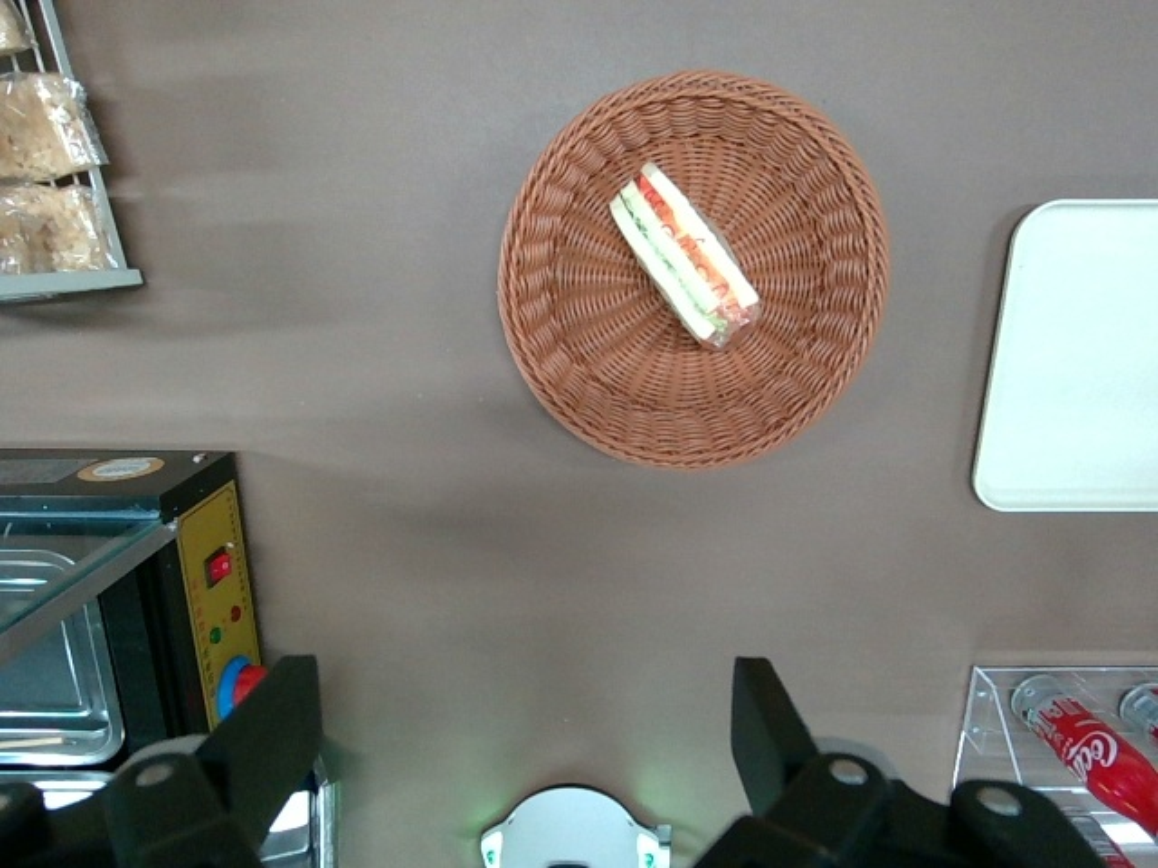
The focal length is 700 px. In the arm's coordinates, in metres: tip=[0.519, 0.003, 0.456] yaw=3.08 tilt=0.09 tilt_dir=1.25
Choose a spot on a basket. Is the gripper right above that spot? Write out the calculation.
Basket: at (605, 357)
Going straight down, the gripper lands at: (578, 374)
Error right in the picture ≈ 0.022 m
Error up in the picture ≈ 0.013 m
Picture right, in the arm's axes = (cos(yaw), sin(yaw)) = (cos(3.08), sin(3.08)) = (-0.998, 0.062)
Picture up, in the arm's axes = (-sin(yaw), cos(yaw)) = (-0.062, -0.998)
Move = error right × picture right + error up × picture up = 0.022 × (-0.998, 0.062) + 0.013 × (-0.062, -0.998) = (-0.023, -0.012) m
Target = tip + move = (0.519, 0.003) + (-0.023, -0.012) = (0.496, -0.009) m
Length of the move = √((-0.023)² + (-0.012)²) = 0.026 m
Lined up (within 0.02 m)? 0.026 ≥ 0.02, so no
